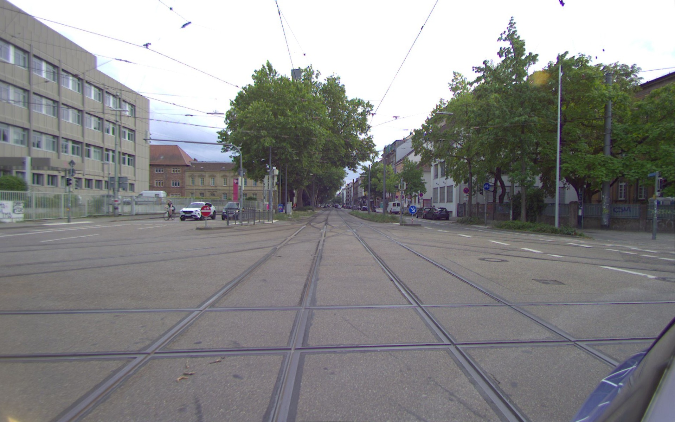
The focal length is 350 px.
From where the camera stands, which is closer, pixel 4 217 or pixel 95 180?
pixel 4 217

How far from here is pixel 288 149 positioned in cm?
3401

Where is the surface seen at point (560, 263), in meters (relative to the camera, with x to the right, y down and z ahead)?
(5.90, 1.41, 9.04)

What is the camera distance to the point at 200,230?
56.9ft

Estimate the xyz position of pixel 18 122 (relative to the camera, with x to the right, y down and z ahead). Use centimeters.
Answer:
(-3801, -984, 4212)

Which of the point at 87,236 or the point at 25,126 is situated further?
the point at 25,126

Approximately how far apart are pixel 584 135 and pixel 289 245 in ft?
91.3

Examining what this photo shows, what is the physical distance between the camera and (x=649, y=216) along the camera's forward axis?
2222cm

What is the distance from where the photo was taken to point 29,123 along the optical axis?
4364 centimetres

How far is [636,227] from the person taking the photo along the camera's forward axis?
22.7 metres

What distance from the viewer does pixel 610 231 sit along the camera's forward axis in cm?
2080

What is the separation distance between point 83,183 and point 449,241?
5836 cm

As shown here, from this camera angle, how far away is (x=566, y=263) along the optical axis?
29.9ft

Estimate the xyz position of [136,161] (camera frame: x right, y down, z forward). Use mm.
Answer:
(-38320, -8466, 68009)

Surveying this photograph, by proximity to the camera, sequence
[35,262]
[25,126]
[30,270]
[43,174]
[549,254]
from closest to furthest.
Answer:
[30,270] → [35,262] → [549,254] → [25,126] → [43,174]

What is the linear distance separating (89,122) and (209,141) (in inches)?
1730

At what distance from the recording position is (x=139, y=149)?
226 feet

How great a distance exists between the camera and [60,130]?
48732mm

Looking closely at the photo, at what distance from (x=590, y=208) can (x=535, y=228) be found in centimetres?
593

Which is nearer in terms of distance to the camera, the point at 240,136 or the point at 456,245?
the point at 456,245

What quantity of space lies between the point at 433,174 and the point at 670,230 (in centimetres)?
3705

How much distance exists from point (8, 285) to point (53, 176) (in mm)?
54460

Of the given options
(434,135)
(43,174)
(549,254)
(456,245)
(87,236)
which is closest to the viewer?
(549,254)
